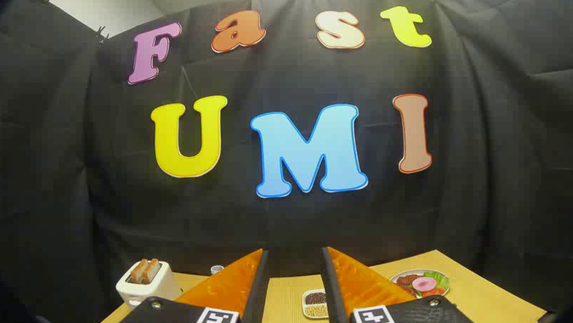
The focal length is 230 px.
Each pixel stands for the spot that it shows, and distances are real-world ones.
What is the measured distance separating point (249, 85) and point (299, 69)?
15.7 centimetres

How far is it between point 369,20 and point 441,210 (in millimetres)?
825

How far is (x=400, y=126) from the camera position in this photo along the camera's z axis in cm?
64.3

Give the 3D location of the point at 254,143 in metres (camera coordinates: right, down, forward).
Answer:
(-0.089, -0.059, 0.639)

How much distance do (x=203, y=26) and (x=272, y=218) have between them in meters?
0.753

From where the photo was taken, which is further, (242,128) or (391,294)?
(242,128)

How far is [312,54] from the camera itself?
2.040 ft

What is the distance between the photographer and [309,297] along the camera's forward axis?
1.811 ft

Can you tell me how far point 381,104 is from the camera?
25.08 inches

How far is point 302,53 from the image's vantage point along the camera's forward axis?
0.621 meters

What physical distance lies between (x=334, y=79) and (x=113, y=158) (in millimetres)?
795

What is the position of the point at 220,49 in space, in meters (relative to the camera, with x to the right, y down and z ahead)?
(-0.213, -0.399, 0.613)

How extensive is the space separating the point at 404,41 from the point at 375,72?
21.1 cm

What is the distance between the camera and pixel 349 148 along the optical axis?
2.118ft

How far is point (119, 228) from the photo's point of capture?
64.1 centimetres

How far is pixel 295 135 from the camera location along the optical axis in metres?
0.639

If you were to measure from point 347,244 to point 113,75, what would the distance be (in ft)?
3.540

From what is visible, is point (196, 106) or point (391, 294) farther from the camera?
point (196, 106)

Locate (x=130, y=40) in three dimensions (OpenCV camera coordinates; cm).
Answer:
(-61.7, -52.7, 59.4)

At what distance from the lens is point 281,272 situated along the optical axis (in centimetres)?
68.3

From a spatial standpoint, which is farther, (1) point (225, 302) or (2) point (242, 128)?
(2) point (242, 128)
